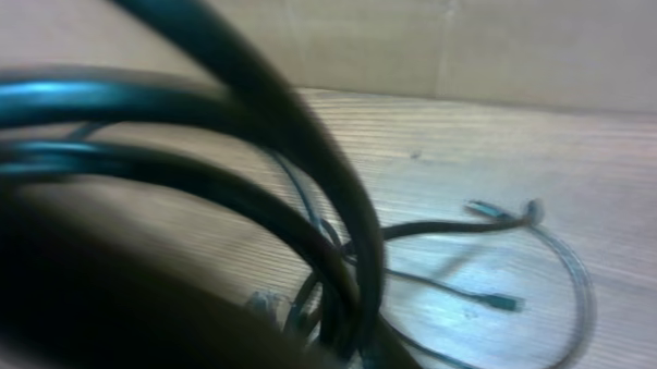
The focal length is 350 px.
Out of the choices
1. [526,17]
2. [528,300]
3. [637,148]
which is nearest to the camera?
[526,17]

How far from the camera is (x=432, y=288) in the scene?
32.3 cm

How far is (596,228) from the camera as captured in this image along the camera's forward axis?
1.041ft

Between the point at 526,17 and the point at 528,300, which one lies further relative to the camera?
the point at 528,300

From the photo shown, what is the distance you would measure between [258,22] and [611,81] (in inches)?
13.17

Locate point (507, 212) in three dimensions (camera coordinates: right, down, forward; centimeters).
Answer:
(16.8, 2.7, 33.6)

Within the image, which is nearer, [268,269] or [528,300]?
[528,300]

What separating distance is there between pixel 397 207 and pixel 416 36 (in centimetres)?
16.3

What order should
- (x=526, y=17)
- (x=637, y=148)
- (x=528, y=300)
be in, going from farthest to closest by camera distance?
1. (x=637, y=148)
2. (x=528, y=300)
3. (x=526, y=17)

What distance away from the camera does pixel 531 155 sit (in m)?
0.353

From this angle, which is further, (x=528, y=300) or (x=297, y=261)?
(x=297, y=261)

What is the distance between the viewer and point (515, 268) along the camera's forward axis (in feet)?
1.040

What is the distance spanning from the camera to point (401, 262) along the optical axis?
337 mm

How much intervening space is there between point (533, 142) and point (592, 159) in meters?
0.053

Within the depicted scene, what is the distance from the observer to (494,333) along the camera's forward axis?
0.301 meters

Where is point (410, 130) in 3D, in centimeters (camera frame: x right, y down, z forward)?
(8.9, -5.9, 38.7)

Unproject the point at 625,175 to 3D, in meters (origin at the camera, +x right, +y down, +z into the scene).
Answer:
(0.274, -0.008, 0.330)

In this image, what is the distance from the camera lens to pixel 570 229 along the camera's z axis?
321mm

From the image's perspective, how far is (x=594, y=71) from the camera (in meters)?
0.316

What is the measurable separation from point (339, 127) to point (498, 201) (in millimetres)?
182

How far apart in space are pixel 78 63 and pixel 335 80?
0.389 meters

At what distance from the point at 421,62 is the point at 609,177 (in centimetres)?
20.6

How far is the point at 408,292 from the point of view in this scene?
32.6 centimetres
